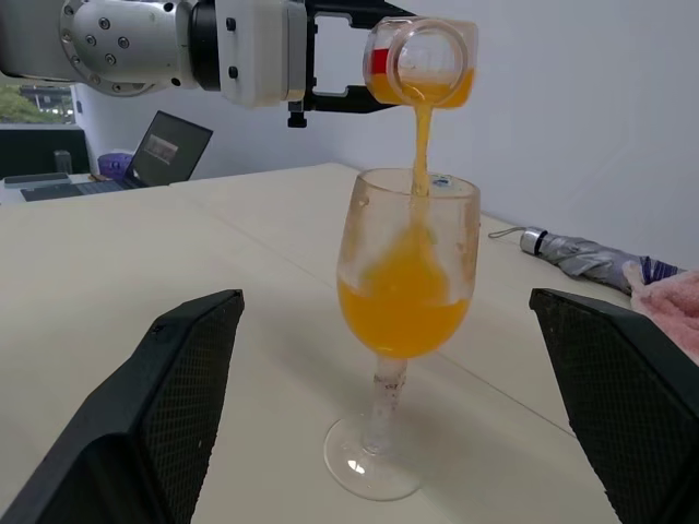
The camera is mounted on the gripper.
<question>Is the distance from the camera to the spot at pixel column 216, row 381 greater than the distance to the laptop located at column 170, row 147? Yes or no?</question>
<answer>no</answer>
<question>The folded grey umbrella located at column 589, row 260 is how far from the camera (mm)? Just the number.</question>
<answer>531</answer>
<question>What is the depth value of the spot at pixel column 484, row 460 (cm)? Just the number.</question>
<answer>27.2</answer>
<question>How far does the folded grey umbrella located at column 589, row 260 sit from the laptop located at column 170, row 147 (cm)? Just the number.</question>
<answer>102.5</answer>
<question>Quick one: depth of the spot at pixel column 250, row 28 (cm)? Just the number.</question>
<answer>20.3</answer>
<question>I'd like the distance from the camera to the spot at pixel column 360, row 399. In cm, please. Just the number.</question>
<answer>31.4</answer>
